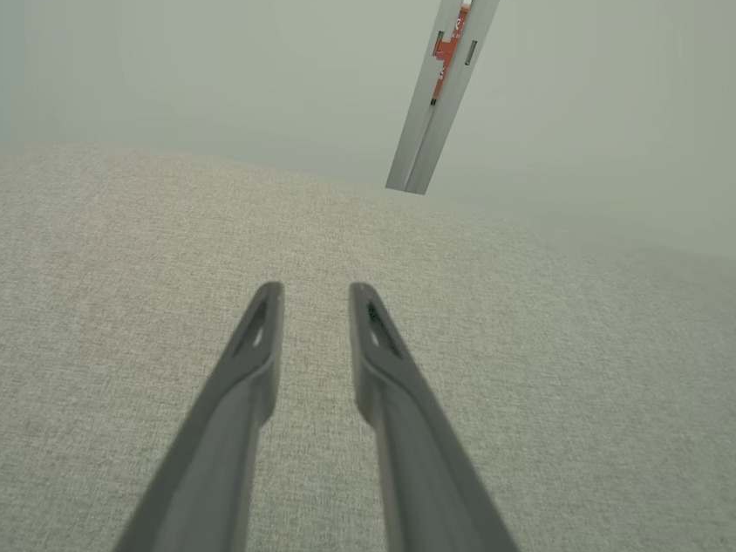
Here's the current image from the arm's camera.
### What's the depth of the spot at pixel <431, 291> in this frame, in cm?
31

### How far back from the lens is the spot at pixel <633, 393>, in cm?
28

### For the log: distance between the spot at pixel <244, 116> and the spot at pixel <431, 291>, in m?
0.53

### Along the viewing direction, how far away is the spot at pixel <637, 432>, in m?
0.26

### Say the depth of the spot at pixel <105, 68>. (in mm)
620

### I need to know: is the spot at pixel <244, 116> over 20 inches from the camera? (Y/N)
Y

